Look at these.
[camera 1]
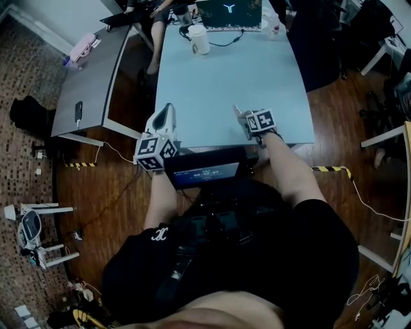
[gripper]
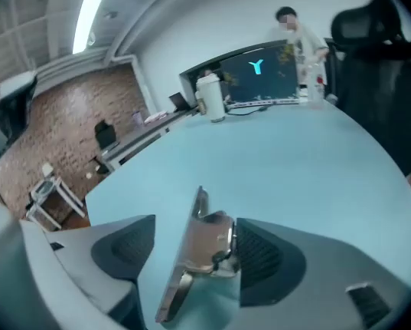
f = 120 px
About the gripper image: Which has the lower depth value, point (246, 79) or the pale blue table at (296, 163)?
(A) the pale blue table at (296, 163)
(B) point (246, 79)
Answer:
A
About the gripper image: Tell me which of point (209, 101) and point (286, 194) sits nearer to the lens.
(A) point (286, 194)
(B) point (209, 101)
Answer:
A
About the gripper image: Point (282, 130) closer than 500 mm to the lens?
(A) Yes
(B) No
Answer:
A
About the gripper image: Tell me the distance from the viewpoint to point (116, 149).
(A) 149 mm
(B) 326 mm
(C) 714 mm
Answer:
C
